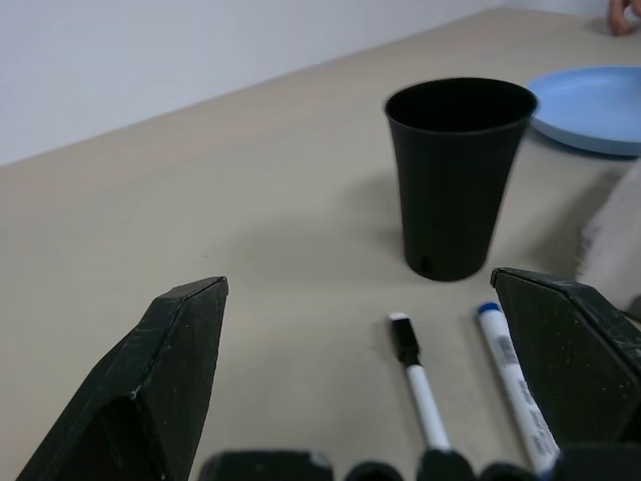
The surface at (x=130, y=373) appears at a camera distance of 0.060 m.
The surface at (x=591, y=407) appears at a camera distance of 0.068 m.
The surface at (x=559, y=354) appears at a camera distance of 0.076 m.
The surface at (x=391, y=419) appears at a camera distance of 0.204 m.
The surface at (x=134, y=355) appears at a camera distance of 0.064 m.
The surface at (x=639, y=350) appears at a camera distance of 0.062 m.
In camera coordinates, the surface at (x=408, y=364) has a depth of 0.222 m.
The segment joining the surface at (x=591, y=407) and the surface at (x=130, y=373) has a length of 0.077 m.
